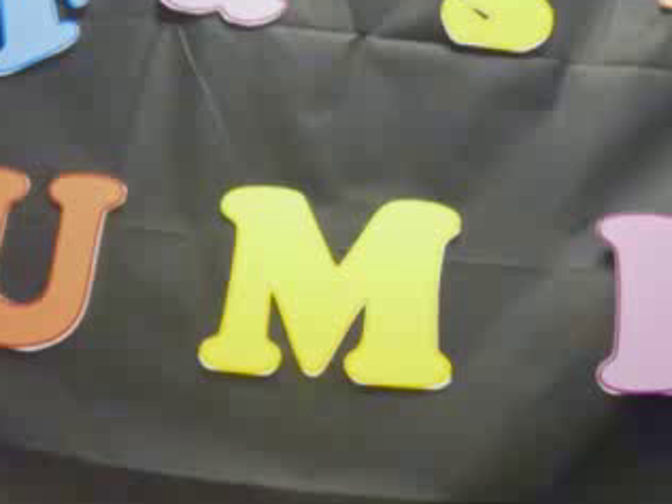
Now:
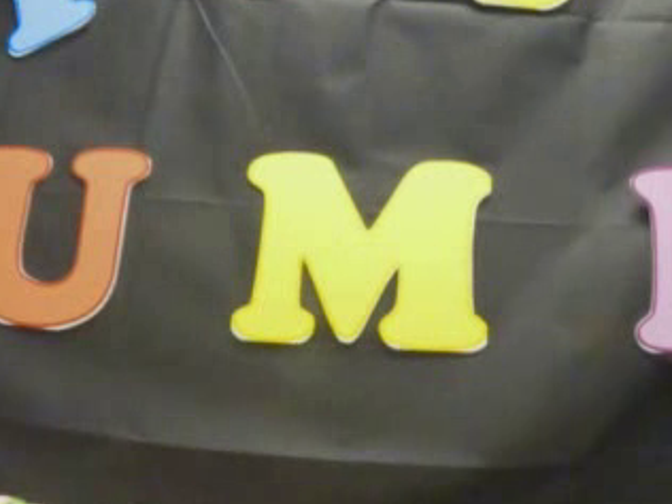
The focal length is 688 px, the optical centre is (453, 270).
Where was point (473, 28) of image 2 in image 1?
[449, 68]
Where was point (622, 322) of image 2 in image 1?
[583, 363]
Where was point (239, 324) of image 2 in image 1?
[206, 353]
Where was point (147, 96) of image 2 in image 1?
[126, 123]
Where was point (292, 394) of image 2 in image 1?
[256, 424]
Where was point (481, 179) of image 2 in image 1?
[450, 219]
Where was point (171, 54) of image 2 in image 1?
[151, 82]
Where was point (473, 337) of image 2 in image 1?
[437, 374]
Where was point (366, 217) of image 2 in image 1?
[336, 253]
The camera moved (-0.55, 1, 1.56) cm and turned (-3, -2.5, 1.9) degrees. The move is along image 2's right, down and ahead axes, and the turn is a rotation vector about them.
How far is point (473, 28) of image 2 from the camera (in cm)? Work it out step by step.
In image 1: (449, 68)
Lens distortion: too large to triangulate
Depth by eye ≈ 91.7 cm
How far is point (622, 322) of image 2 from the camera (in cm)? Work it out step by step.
In image 1: (583, 363)
Lens distortion: too large to triangulate
Depth by eye ≈ 87.6 cm
